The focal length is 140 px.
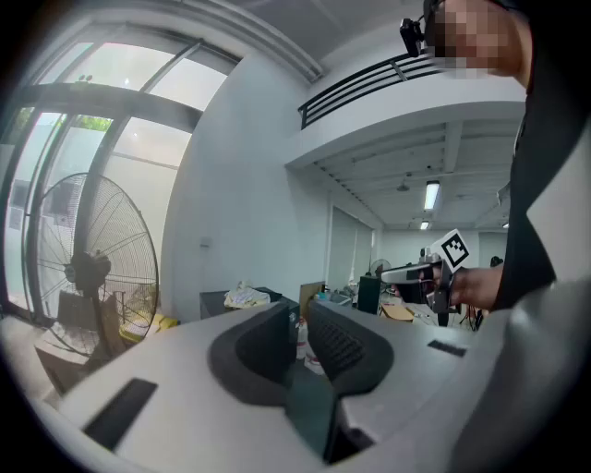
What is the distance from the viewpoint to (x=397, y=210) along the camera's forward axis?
142.29 inches

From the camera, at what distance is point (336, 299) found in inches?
82.74

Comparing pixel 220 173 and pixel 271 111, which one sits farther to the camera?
pixel 271 111

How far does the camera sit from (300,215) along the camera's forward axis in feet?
6.690

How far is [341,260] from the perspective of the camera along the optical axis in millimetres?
3322

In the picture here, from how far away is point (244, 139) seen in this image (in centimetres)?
137.7

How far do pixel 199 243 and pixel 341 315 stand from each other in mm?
1367

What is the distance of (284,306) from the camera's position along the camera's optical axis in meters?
0.100

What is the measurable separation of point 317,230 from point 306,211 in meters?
0.408

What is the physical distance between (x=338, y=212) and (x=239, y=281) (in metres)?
2.654

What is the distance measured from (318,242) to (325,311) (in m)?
2.293

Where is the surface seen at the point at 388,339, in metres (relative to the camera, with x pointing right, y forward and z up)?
(0.044, 0.050, -0.050)

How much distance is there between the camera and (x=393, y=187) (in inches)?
96.00

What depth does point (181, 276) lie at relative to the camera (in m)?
0.986

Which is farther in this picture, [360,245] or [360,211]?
[360,245]

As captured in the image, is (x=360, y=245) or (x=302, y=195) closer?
(x=302, y=195)

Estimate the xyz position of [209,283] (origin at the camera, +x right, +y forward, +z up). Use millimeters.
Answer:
(-815, 1154, -442)

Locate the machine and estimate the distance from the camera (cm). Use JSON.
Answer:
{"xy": [222, 303], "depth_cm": 80.0}
